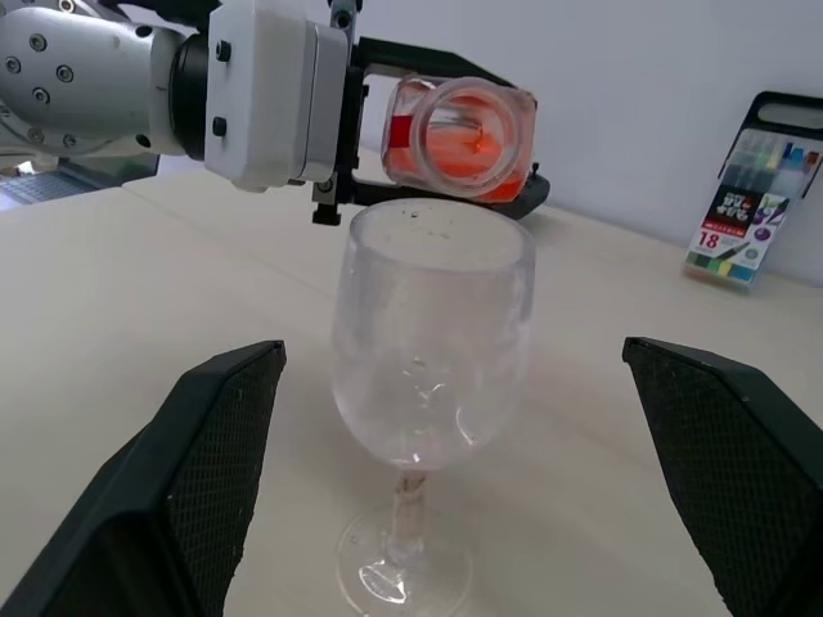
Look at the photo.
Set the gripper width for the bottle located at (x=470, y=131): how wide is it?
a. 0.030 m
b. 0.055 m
b.
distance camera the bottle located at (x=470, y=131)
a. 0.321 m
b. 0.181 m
b.
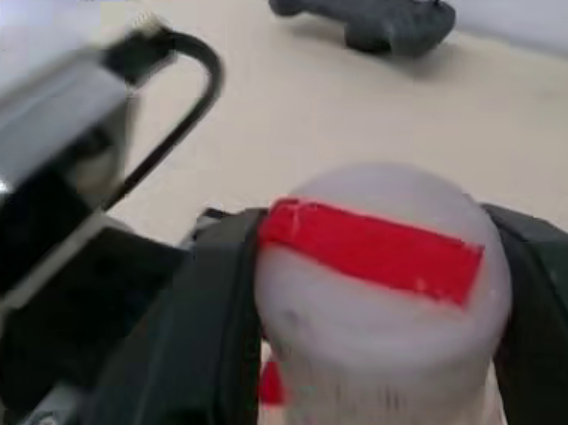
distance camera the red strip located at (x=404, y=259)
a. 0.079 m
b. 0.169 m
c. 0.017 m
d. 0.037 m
a.
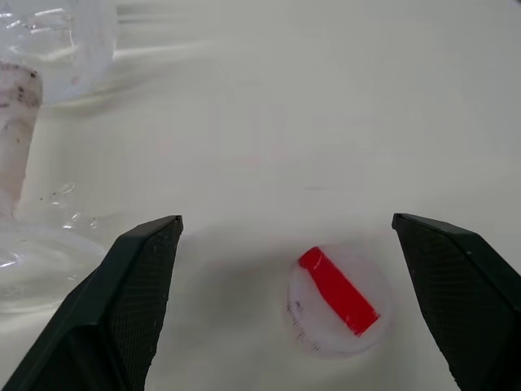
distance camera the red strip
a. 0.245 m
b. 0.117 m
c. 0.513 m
b.
